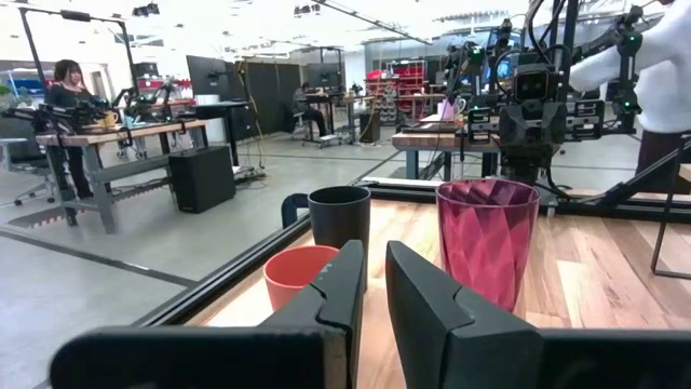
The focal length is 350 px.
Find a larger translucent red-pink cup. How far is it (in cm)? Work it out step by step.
Position in the image: (495, 214)
Edge pixels: (439, 229), (528, 250)
Size in pixels = √((528 − 439)² + (250 − 229)²) = 91 px
Actual size ≈ 7.5 cm
Distance from the camera = focal length × actual size / size in pixels = 350 × 7.5 / 91 = 28.8 cm
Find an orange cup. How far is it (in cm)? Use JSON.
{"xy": [294, 266], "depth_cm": 34.7}
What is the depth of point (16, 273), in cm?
236.8
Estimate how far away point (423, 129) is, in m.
1.879
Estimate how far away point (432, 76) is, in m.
5.035
